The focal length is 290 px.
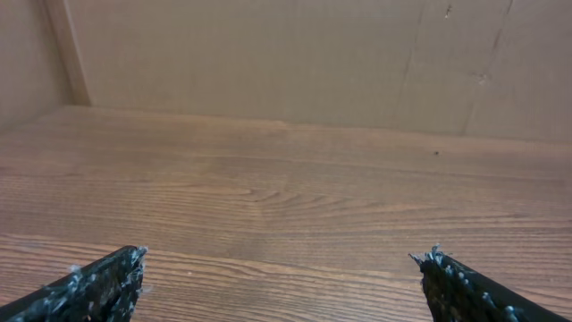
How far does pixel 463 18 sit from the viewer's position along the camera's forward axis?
0.499 meters

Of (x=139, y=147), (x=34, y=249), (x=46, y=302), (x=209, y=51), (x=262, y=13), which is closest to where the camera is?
(x=46, y=302)

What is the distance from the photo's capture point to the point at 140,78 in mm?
612

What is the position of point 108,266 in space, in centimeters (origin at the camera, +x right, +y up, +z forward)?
(-4.9, -2.9, 7.9)

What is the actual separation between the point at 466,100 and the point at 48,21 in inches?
33.93

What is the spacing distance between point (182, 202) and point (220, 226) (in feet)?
0.233

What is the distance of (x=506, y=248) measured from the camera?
1.059ft

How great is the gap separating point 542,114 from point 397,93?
28.7 centimetres

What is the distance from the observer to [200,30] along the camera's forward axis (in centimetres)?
55.3

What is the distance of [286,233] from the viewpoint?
13.09 inches

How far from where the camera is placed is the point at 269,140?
0.528 metres

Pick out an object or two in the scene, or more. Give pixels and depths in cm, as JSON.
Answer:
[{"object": "plain brown board wall", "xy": [268, 54], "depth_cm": 56.1}]

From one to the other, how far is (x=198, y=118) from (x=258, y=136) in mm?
154

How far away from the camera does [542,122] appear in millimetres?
573

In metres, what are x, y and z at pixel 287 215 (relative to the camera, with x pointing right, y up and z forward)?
(0.000, -0.066, 0.360)

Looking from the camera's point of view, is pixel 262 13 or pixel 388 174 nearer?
pixel 388 174

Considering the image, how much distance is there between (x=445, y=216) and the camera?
14.40 inches

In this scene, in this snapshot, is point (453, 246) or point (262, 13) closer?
point (453, 246)
